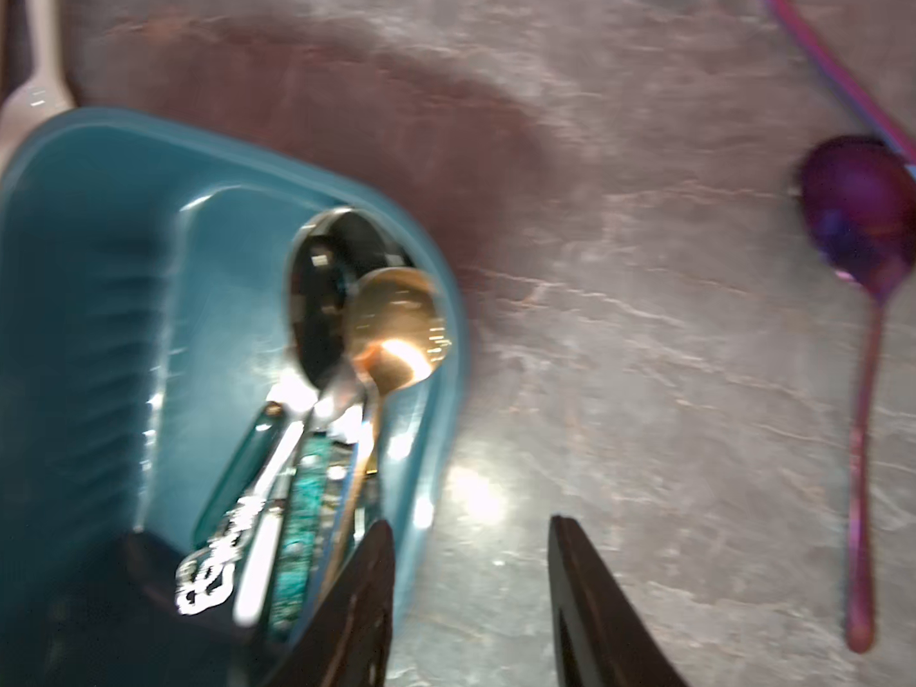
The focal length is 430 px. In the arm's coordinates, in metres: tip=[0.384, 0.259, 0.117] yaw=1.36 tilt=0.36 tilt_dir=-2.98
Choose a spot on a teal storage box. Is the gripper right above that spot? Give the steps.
Teal storage box: at (28, 270)
Where the gripper would land: (504, 389)
Offset right in the image ≈ -0.167 m
Offset up in the image ≈ 0.051 m
Image right, in the arm's axes = (cos(yaw), sin(yaw)) = (cos(1.36), sin(1.36)) = (0.209, 0.978)
Image up, in the arm's axes = (-sin(yaw), cos(yaw)) = (-0.978, 0.209)
Move = offset right × image right + offset up × image up = -0.167 × (0.209, 0.978) + 0.051 × (-0.978, 0.209) = (-0.085, -0.153) m
New position = tip + move = (0.384, 0.259) + (-0.085, -0.153) = (0.299, 0.106) m
Distance to move = √((-0.085)² + (-0.153)²) = 0.175 m
Lined up (within 0.02 m)? 0.175 ≥ 0.02, so no
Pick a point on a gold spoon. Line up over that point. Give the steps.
Gold spoon: at (395, 323)
Where the gripper would land: (504, 389)
Offset right in the image ≈ -0.036 m
Offset up in the image ≈ 0.035 m
Image right, in the arm's axes = (cos(yaw), sin(yaw)) = (cos(1.36), sin(1.36)) = (0.209, 0.978)
Image up, in the arm's axes = (-sin(yaw), cos(yaw)) = (-0.978, 0.209)
Move = offset right × image right + offset up × image up = -0.036 × (0.209, 0.978) + 0.035 × (-0.978, 0.209) = (-0.042, -0.028) m
New position = tip + move = (0.384, 0.259) + (-0.042, -0.028) = (0.342, 0.231) m
Distance to move = √((-0.042)² + (-0.028)²) = 0.050 m
Lined up before moving (within 0.02 m)? 0.050 ≥ 0.02, so no
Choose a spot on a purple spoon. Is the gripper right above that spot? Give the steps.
Purple spoon: at (863, 217)
Where the gripper would land: (504, 389)
Offset right in the image ≈ 0.128 m
Offset up in the image ≈ 0.070 m
Image right, in the arm's axes = (cos(yaw), sin(yaw)) = (cos(1.36), sin(1.36)) = (0.209, 0.978)
Image up, in the arm's axes = (-sin(yaw), cos(yaw)) = (-0.978, 0.209)
Move = offset right × image right + offset up × image up = 0.128 × (0.209, 0.978) + 0.070 × (-0.978, 0.209) = (-0.042, 0.140) m
New position = tip + move = (0.384, 0.259) + (-0.042, 0.140) = (0.342, 0.399) m
Distance to move = √((-0.042)² + 0.140²) = 0.146 m
Lined up (within 0.02 m)? 0.146 ≥ 0.02, so no
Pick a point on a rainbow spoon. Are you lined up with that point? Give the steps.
Rainbow spoon: at (815, 49)
Where the gripper would land: (504, 389)
Offset right in the image ≈ 0.112 m
Offset up in the image ≈ 0.127 m
Image right, in the arm's axes = (cos(yaw), sin(yaw)) = (cos(1.36), sin(1.36)) = (0.209, 0.978)
Image up, in the arm's axes = (-sin(yaw), cos(yaw)) = (-0.978, 0.209)
Move = offset right × image right + offset up × image up = 0.112 × (0.209, 0.978) + 0.127 × (-0.978, 0.209) = (-0.101, 0.136) m
New position = tip + move = (0.384, 0.259) + (-0.101, 0.136) = (0.283, 0.395) m
Distance to move = √((-0.101)² + 0.136²) = 0.169 m
Lined up (within 0.02 m)? 0.169 ≥ 0.02, so no
